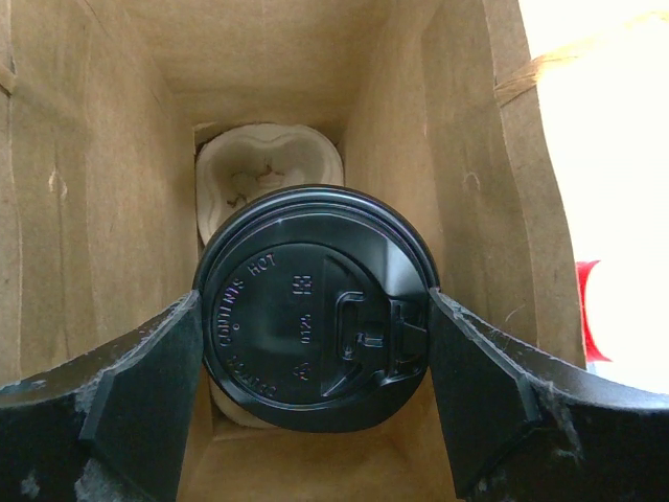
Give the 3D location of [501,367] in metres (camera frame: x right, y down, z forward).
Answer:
(0.032, 0.022, 0.087)

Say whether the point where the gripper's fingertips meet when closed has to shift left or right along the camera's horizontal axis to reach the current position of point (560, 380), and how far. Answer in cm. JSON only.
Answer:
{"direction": "right", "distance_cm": 4.5}

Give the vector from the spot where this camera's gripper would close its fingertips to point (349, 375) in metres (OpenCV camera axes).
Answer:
(0.011, 0.024, 0.001)

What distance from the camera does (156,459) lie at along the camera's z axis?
9.9 cm

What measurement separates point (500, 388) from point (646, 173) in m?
0.71

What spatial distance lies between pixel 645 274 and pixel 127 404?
44.6cm

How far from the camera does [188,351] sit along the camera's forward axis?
0.404 feet

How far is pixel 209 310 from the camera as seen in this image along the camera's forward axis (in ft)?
0.47

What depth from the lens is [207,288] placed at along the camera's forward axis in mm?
143

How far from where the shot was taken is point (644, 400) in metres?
0.06

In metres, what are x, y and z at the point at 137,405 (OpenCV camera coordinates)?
(-0.040, 0.031, 0.089)

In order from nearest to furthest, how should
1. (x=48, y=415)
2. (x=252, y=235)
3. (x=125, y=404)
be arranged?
(x=48, y=415) → (x=125, y=404) → (x=252, y=235)

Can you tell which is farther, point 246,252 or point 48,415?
point 246,252

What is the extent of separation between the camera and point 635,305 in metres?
0.40

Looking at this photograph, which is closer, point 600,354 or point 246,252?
point 246,252

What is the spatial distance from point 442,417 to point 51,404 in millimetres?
101

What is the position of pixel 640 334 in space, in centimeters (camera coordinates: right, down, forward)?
(27.1, 7.4, 40.5)

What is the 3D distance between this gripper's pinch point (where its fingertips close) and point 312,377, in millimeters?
25

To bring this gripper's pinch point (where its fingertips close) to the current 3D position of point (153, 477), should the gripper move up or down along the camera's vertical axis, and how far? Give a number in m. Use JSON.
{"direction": "down", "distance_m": 0.033}

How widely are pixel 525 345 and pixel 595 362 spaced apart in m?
0.43

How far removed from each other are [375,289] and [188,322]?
5.8 centimetres

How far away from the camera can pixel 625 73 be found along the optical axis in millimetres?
621

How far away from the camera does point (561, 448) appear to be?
0.218ft

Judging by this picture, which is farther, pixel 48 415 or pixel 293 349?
pixel 293 349

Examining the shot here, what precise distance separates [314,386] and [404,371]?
3.0 cm

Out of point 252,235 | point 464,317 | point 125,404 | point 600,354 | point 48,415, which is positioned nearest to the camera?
point 48,415

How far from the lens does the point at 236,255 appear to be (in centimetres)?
14.2
